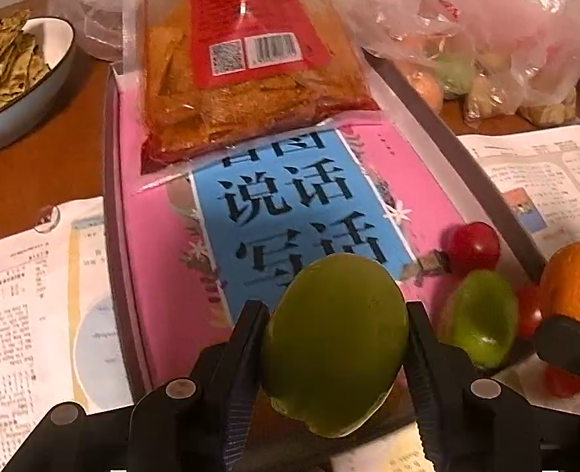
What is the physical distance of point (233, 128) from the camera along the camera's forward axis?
0.849 ft

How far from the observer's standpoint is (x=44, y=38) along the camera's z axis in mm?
329

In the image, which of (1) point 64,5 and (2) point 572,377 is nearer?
(2) point 572,377

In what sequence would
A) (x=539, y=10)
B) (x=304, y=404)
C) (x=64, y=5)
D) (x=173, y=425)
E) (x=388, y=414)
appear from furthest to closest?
1. (x=64, y=5)
2. (x=539, y=10)
3. (x=388, y=414)
4. (x=304, y=404)
5. (x=173, y=425)

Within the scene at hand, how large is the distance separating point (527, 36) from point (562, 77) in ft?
0.20

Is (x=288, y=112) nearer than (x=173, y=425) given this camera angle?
No

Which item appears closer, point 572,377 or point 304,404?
point 304,404

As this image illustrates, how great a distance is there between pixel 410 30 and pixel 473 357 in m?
0.24

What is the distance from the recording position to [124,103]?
292 millimetres

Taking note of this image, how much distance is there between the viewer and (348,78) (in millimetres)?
278

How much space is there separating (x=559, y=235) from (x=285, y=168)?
0.700 feet

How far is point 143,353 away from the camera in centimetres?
19.0

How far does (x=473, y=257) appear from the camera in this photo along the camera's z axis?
0.700 ft

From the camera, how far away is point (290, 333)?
0.10m

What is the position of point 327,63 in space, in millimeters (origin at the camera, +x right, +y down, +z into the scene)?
(25, -123, 268)

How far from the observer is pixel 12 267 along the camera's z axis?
8.69 inches

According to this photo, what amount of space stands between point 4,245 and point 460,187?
32.2 cm

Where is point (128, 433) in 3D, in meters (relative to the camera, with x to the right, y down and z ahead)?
(-0.034, 0.041, 0.072)

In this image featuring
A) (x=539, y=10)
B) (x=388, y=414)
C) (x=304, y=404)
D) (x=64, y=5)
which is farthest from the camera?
(x=64, y=5)

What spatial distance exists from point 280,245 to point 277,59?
0.12m

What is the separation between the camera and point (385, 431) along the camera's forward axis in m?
0.15

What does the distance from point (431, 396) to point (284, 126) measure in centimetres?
22.7

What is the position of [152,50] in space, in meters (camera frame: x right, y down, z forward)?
(-0.100, -0.127, 0.250)
